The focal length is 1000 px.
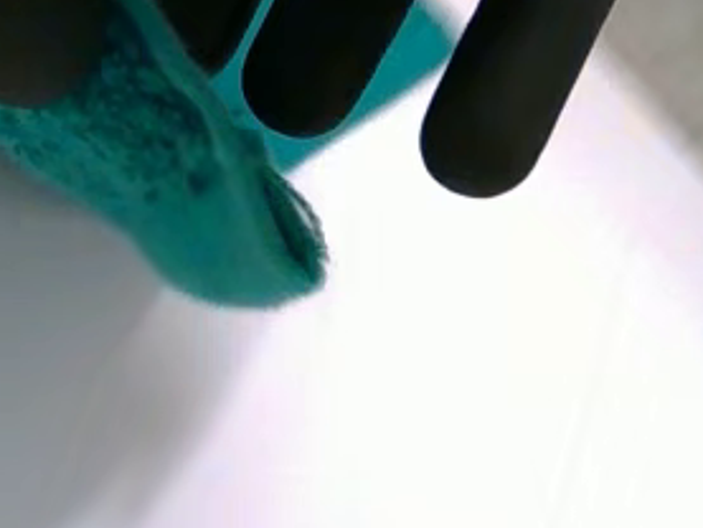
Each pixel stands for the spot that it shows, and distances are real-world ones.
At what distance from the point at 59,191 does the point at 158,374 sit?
0.052 meters

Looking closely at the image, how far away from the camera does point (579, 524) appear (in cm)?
33.4

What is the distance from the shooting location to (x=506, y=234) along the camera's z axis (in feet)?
1.325

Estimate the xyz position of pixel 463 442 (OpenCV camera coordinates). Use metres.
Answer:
(0.031, 0.052, 0.311)

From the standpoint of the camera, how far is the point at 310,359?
0.282 metres

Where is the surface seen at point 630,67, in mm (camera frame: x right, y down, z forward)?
(169, -122, 644)

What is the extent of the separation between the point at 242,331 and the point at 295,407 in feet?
0.079

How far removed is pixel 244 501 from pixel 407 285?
11.5cm

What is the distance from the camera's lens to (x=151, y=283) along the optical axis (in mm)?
252

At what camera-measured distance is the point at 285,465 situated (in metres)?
0.254

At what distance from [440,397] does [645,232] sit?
0.237m

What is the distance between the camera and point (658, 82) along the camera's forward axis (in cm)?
64.3

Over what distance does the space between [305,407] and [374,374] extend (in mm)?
34

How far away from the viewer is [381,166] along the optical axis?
0.364 m

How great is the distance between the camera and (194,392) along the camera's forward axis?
0.244 meters

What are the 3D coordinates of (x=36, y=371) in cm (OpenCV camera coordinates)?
(-6.8, 2.4, 21.3)

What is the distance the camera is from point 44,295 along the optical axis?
22.5 cm
